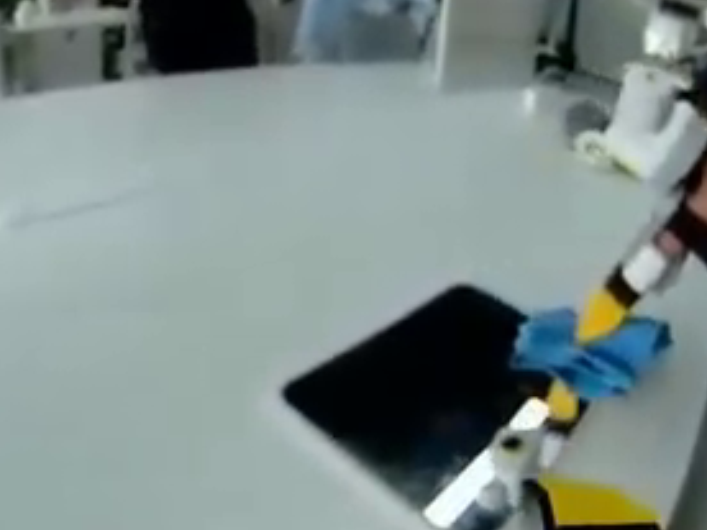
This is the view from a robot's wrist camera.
Q1. What's the camera depth reading for the point at [406, 62]? Report lengths in mm. Return JSON.
A1. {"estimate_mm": 1772}

Q2. What's the camera depth reading for the blue cleaning cloth located at [595, 354]? Report lengths in mm. Return JSON.
A2. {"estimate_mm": 388}

Q3. What's the camera depth reading for the white round table located at [67, 387]? Report lengths in mm. Return JSON.
A3. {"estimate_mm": 305}

Q4. What's the camera depth reading for the point at [331, 106]? Report lengths in mm. Return JSON.
A4. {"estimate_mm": 1061}

Q5. What's the camera depth reading for the point at [42, 390]? Report lengths in mm. Return JSON.
A5. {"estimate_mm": 297}

